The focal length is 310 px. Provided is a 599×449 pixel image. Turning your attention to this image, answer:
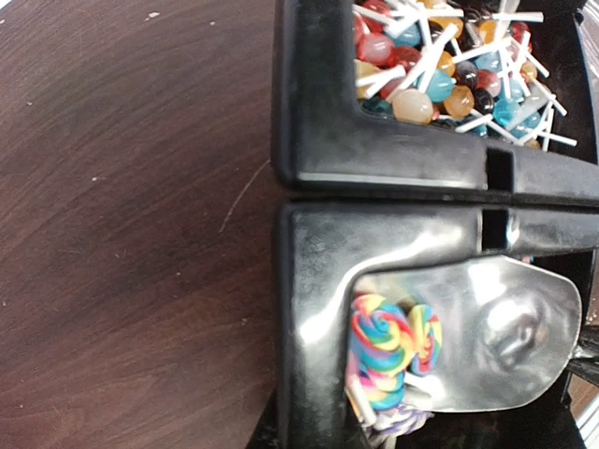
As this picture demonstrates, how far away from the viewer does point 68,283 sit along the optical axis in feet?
0.57

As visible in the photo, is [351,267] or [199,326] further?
[199,326]

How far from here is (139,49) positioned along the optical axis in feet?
0.63

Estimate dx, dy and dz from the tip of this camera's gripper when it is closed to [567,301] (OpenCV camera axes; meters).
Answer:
(0.102, -0.026, 0.000)

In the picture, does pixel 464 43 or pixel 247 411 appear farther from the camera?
pixel 247 411

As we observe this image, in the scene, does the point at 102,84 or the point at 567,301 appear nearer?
the point at 567,301

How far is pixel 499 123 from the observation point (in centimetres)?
12.0

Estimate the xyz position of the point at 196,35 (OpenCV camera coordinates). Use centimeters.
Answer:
(-8.4, -15.1, 19.7)

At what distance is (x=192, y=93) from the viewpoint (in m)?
0.19

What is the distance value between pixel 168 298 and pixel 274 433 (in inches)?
5.63

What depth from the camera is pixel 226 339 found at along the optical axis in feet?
0.60

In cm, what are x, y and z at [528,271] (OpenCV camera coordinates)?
(8.0, 1.4, 9.4)

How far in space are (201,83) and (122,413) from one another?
23.9 cm

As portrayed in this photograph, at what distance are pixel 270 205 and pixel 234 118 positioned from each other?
0.06 metres

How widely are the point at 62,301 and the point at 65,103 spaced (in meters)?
0.15

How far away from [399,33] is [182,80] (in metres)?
0.15

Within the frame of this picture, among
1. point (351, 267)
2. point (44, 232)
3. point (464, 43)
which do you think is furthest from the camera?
point (44, 232)

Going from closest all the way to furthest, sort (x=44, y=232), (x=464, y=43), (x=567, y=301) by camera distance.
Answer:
(x=567, y=301) < (x=464, y=43) < (x=44, y=232)

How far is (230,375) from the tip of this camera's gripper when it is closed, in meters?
0.11

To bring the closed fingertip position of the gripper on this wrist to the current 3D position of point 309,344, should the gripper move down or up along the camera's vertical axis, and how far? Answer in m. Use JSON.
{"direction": "up", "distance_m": 0.035}

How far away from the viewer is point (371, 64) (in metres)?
0.10

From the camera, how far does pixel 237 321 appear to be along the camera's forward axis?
0.18 metres

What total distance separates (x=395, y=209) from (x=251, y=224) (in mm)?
150

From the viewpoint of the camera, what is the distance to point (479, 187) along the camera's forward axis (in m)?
0.05

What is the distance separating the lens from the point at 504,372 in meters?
0.10

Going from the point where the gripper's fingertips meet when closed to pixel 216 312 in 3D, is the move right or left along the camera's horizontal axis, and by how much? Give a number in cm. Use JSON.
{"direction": "left", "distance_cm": 5.7}

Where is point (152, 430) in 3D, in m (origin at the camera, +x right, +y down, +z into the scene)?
(-0.108, 0.137, 0.171)
